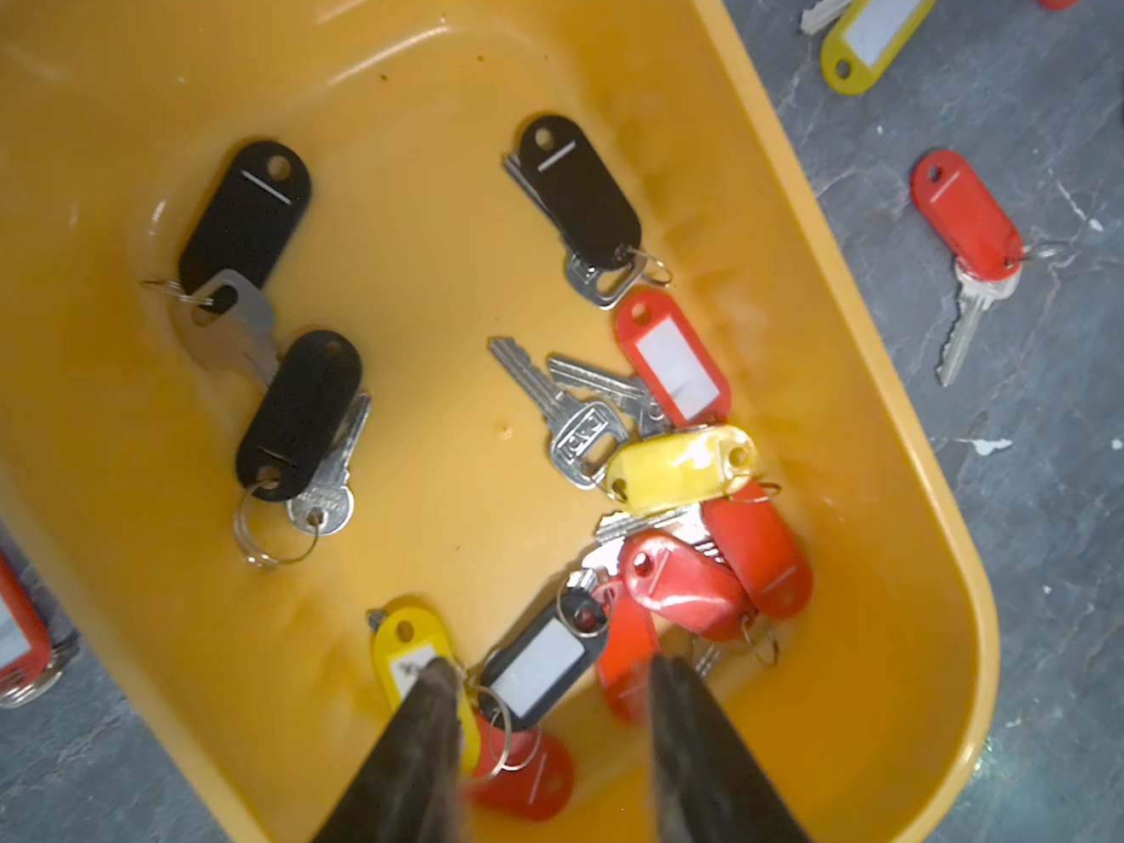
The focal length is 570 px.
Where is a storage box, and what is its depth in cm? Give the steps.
Pixel: (34, 134)
Edges: (54, 589), (825, 224)
Size in the image = √((825 − 54)² + (589 − 224)²) = 853 px
True size ≈ 17.6 cm
Depth = focal length × true size ÷ size in the image = 570 × 17.6 ÷ 853 = 11.8 cm
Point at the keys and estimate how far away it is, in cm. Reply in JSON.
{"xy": [680, 578], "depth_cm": 18.5}
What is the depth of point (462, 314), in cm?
17.4
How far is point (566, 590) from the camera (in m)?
0.181
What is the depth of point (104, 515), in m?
0.122
